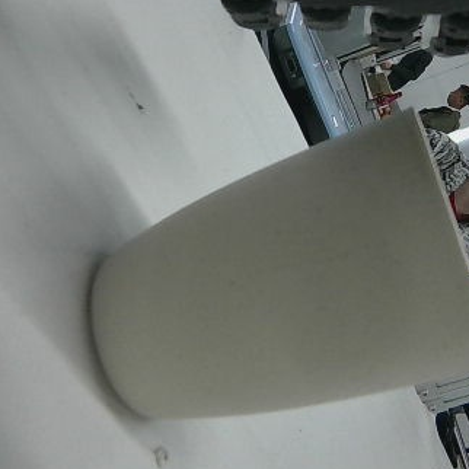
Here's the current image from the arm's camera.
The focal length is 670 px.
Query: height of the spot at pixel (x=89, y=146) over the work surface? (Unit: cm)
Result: Its height is 0.0cm.
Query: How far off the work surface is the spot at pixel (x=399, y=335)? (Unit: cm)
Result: It's 8.5cm up.
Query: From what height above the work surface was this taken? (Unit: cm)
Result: It's 10.6cm up.
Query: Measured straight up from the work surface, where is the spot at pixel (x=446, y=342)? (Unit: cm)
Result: It's 9.5cm up.
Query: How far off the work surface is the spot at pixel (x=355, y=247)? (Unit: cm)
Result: Its height is 8.2cm.
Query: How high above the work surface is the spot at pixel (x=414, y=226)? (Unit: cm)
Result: It's 9.7cm up.
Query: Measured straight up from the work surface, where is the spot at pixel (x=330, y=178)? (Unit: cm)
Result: It's 8.1cm up.
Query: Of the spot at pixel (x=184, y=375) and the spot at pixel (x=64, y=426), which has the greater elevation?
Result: The spot at pixel (x=184, y=375) is higher.
